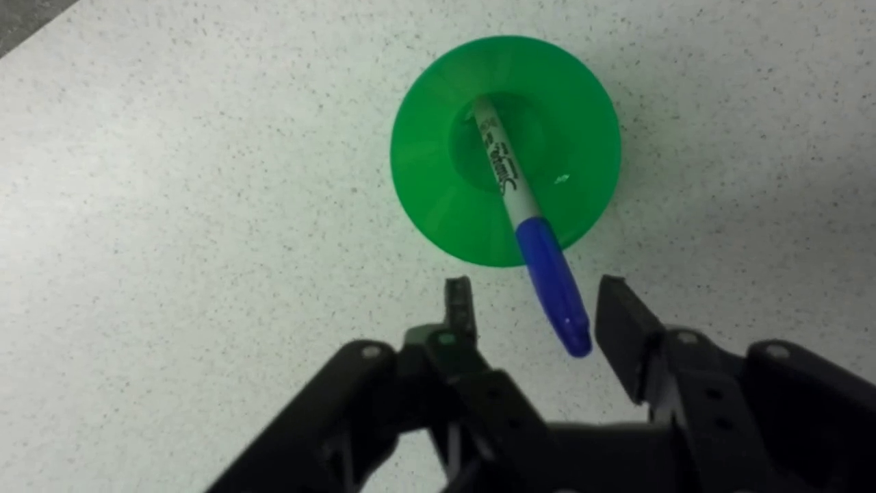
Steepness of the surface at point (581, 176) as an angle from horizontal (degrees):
50
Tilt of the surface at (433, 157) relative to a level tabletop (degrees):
29
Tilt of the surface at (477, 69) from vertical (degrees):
55
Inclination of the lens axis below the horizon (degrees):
73
